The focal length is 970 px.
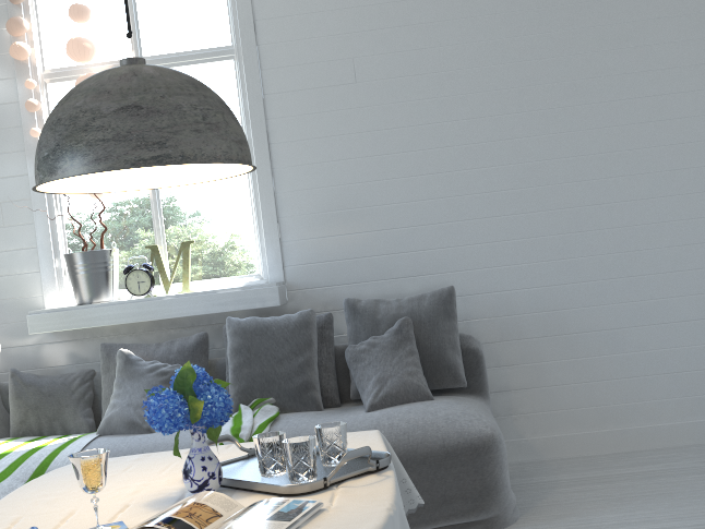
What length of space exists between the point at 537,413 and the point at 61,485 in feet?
11.1

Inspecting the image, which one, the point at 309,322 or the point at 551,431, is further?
the point at 551,431

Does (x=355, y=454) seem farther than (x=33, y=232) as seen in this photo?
No

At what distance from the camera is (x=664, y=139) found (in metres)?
5.66

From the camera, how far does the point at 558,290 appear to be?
18.7 feet

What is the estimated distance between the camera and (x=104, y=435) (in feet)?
16.6

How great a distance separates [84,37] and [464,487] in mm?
3437

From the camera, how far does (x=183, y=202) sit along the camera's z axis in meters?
5.93

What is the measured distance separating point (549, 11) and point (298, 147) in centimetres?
168

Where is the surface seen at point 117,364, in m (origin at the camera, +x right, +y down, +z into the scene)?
(-1.29, 0.55, 5.31)

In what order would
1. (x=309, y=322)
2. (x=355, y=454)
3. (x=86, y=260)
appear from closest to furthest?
(x=355, y=454) < (x=309, y=322) < (x=86, y=260)

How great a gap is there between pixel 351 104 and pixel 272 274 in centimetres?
112

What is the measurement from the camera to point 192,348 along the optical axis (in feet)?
17.8

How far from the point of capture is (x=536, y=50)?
5.70 m

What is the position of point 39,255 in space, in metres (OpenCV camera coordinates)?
(-1.90, -0.05, 5.91)

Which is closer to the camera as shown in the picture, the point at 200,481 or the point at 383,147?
the point at 200,481

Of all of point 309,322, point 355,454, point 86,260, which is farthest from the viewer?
point 86,260

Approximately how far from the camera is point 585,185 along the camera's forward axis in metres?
5.69

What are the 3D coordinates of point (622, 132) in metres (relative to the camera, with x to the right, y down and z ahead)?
(1.58, -0.77, 5.67)

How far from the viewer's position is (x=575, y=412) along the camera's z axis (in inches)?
225

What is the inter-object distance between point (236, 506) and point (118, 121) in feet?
3.27

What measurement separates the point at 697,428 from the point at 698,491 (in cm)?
108

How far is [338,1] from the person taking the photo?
227 inches
